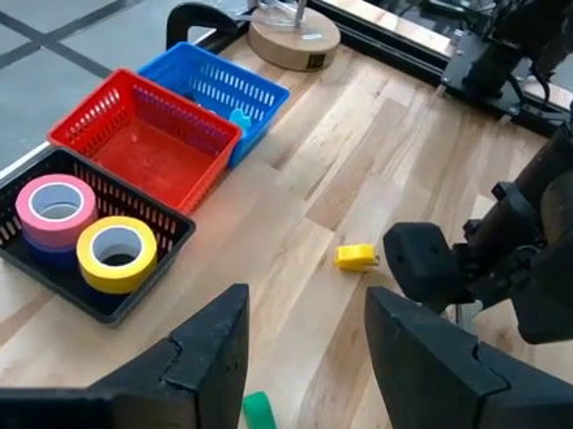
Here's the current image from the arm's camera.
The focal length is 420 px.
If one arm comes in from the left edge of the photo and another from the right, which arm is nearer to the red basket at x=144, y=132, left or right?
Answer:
Left
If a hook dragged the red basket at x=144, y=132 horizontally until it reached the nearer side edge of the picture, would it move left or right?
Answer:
Left
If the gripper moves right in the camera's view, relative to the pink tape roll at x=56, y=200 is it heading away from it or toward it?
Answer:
Away from it
